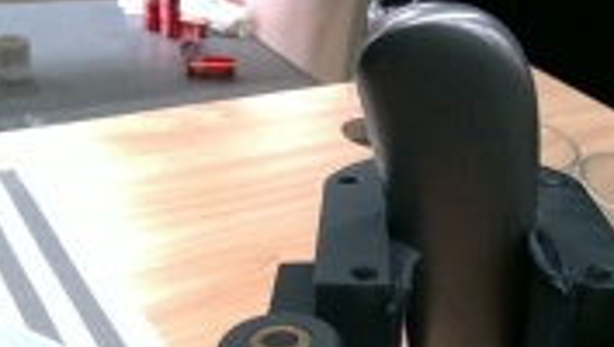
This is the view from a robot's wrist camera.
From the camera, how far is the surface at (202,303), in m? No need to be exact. Estimated at 0.38 m.
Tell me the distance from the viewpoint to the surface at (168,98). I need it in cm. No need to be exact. It's roughly 207 cm from the lens.
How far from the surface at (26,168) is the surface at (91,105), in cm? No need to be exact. I'd say 156 cm.
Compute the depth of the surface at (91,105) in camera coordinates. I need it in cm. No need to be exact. Looks like 197 cm.
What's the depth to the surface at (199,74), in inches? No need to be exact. Approximately 88 in.
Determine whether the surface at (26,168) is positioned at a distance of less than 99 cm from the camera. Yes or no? Yes.
